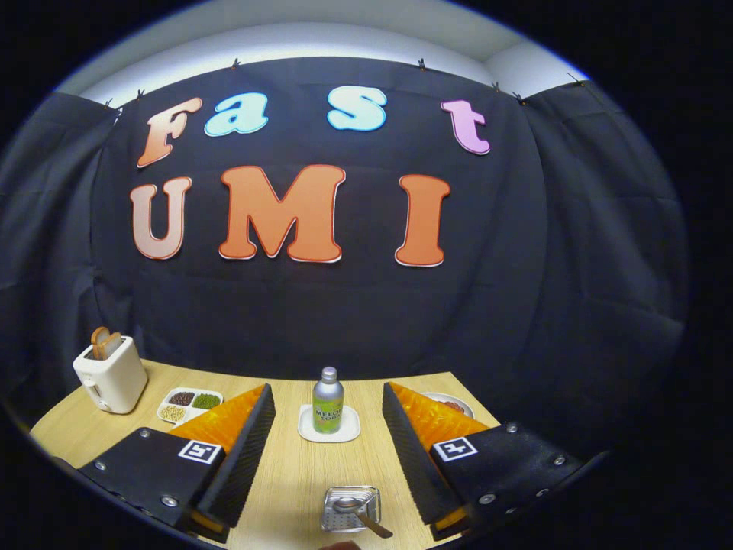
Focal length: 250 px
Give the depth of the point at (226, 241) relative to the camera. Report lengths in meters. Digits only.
0.622

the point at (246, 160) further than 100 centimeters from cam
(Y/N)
N.

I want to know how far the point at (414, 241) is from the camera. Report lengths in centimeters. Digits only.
68.4

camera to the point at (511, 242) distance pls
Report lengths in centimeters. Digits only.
70.9

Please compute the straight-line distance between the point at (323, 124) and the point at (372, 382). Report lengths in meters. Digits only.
0.859

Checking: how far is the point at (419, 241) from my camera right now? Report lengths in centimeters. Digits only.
68.6

